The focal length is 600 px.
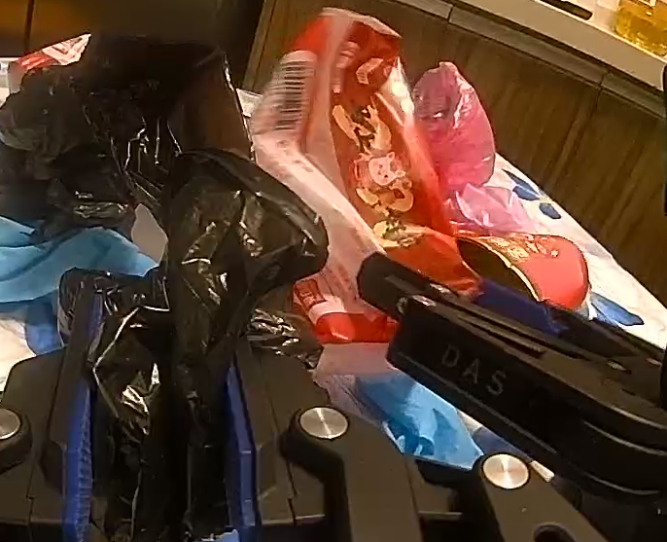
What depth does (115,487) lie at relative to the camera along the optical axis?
0.099 meters

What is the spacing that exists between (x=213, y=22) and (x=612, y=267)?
686 millimetres

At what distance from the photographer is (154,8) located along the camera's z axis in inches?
34.21

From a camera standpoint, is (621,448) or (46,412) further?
(621,448)

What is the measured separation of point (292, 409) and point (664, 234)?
45.63 inches

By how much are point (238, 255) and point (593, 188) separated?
1.052 metres

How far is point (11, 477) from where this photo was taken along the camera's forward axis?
0.224 ft

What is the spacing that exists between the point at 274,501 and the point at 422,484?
0.85 inches

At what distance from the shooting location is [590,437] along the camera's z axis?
0.119 m

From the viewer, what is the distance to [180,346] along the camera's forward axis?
0.103 meters

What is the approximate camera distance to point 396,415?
0.234 meters

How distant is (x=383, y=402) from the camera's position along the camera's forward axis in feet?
0.784

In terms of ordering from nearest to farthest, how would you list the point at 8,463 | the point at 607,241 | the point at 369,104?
the point at 8,463, the point at 369,104, the point at 607,241

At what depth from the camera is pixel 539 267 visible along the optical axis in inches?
11.67

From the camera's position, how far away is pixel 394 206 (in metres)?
0.258

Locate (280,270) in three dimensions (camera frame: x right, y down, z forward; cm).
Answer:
(-1.0, 0.0, 11.3)

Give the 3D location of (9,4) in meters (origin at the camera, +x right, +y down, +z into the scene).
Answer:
(-0.576, -0.483, 0.899)

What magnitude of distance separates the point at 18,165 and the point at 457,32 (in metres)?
0.870

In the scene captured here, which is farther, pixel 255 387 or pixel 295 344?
pixel 295 344

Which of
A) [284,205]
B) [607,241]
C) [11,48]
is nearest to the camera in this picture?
[284,205]

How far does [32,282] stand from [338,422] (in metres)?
0.164

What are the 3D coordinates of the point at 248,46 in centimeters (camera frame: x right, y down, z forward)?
(-14.3, -40.0, 101.7)

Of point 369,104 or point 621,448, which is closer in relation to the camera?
point 621,448
